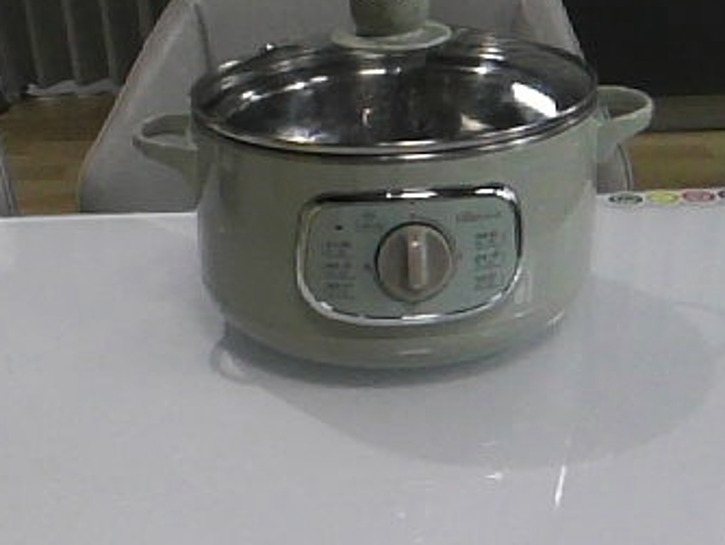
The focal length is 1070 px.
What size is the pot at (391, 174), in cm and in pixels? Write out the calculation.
Actual span ≈ 25.1 cm
Edges: (192, 93), (585, 277)
Apparent span = √((585 − 192)² + (277 − 93)²) = 434 px
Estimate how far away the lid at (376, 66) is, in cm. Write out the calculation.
Actual span ≈ 22.0 cm
Edges: (234, 61), (594, 76)
Apparent span = √((594 − 234)² + (76 − 61)²) = 360 px
Depth = focal length × actual span / apparent span = 1070 × 22.0 / 360 = 65.4 cm
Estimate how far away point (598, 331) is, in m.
0.656
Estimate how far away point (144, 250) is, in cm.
79.5
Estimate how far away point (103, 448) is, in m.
0.573
